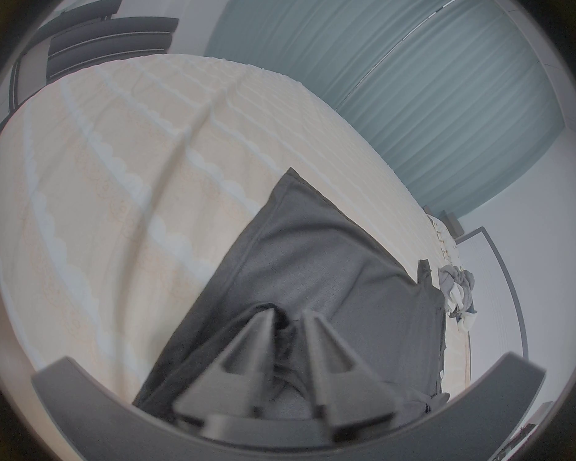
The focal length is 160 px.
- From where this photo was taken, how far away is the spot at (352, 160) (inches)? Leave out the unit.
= 17.1
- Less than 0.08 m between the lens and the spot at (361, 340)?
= no
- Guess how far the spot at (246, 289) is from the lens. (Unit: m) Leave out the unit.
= 0.112
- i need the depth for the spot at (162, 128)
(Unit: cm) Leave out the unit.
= 13.1
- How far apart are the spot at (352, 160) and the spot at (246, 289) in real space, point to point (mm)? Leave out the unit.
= 464
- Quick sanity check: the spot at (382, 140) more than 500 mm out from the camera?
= yes
